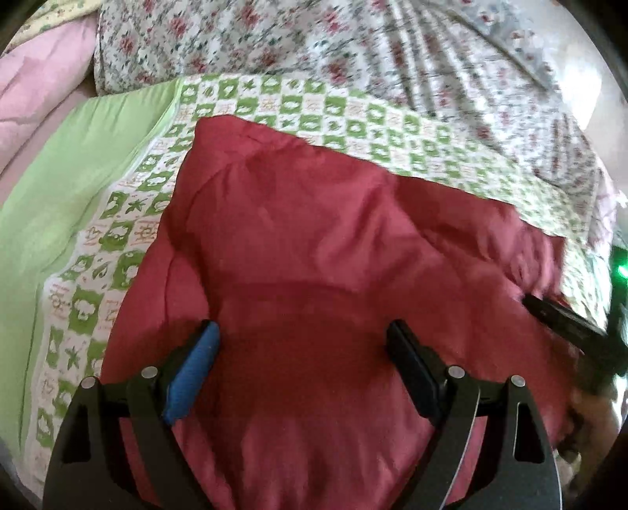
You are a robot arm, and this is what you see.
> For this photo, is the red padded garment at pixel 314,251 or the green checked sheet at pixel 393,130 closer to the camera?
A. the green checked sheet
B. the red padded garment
B
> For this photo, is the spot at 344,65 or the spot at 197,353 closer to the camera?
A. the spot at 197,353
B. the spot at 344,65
A
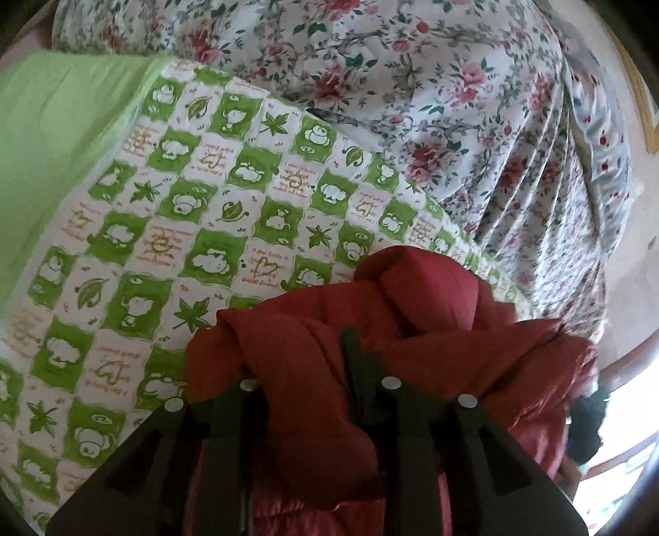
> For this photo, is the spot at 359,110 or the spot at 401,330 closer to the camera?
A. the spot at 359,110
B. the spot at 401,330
B
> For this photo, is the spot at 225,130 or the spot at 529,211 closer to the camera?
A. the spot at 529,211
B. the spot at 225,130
B
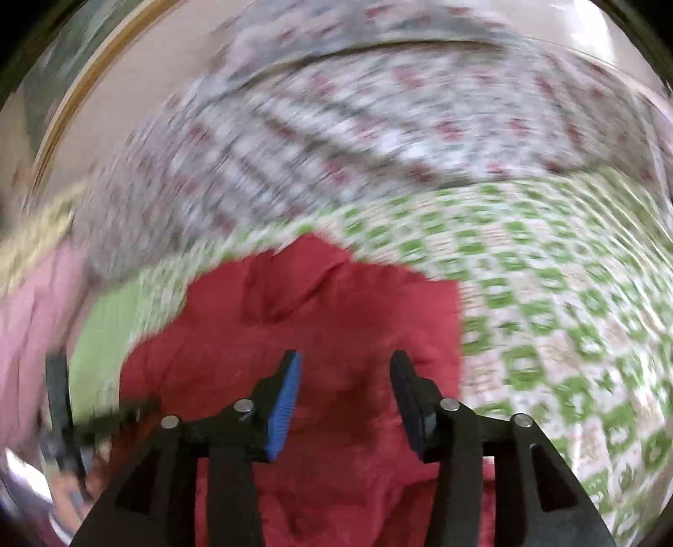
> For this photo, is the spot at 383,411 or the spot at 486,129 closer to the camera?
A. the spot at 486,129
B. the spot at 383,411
B
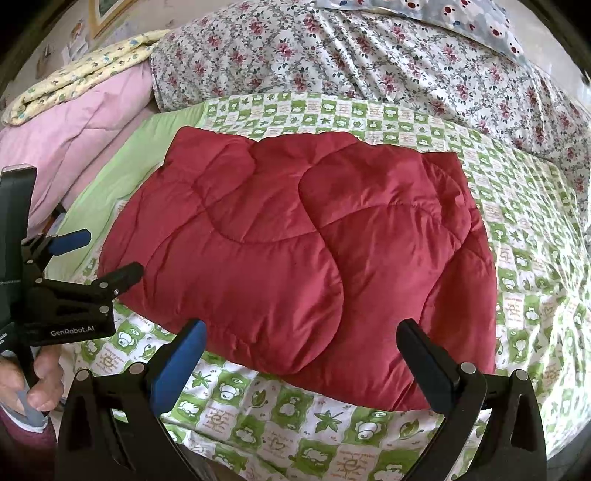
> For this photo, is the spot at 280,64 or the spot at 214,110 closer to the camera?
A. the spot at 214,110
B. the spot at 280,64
B
